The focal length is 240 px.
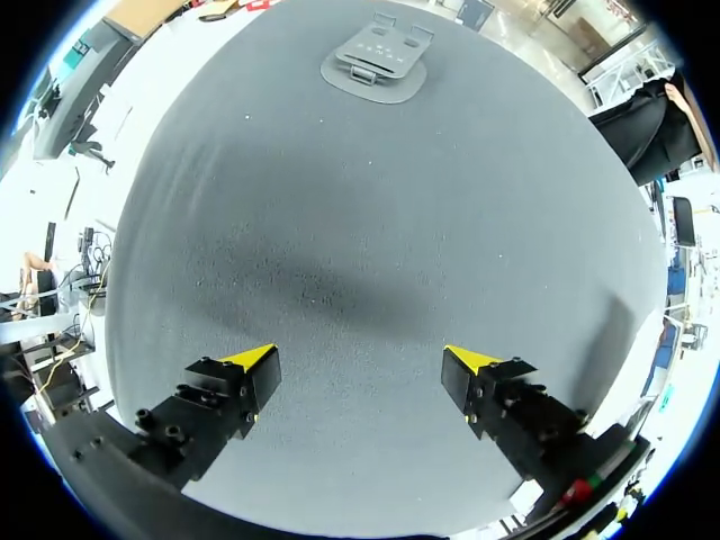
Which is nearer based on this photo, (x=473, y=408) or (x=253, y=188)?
(x=473, y=408)

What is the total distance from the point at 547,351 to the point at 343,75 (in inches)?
11.73

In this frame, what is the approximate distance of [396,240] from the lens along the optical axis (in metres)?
0.148

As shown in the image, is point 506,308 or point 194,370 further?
point 506,308

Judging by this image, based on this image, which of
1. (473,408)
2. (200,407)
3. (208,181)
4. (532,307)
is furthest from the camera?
(532,307)

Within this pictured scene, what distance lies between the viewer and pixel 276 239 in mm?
141

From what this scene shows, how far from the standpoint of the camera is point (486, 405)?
6.1 cm

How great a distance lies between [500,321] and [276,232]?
0.170 metres

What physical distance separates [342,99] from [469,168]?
0.108 metres

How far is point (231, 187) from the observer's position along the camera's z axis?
13.8 cm

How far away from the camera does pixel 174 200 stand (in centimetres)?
13.3

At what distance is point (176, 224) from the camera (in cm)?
13.3

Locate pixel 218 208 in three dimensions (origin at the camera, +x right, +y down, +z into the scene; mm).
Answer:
(-97, -37, 137)

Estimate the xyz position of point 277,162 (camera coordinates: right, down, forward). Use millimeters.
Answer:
(-56, -68, 141)

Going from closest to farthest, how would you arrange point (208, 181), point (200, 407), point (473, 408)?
point (200, 407) → point (473, 408) → point (208, 181)

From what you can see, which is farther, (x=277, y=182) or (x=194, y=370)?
(x=277, y=182)

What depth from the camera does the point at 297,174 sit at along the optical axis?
0.143 meters

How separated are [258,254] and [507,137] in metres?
0.222

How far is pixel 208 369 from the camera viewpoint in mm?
63

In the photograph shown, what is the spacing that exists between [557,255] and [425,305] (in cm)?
14.0

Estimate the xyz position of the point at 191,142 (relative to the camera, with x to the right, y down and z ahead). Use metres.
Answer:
(-0.135, -0.097, 0.135)

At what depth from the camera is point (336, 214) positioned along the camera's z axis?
14.5cm

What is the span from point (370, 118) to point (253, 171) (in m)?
0.090
